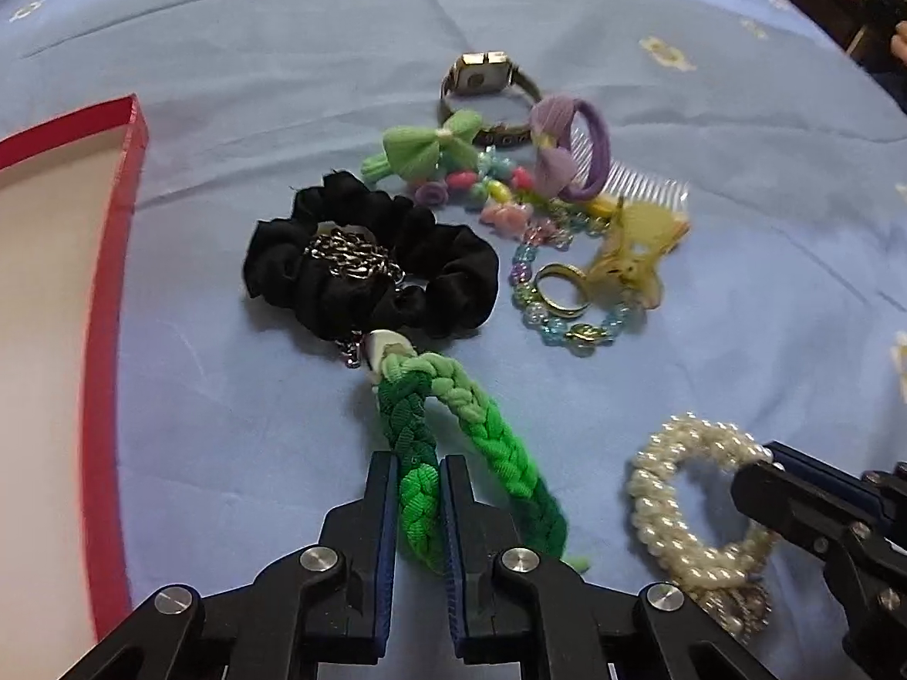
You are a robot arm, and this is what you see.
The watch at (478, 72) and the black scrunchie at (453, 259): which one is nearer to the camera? the black scrunchie
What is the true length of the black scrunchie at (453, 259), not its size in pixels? 8.3 centimetres
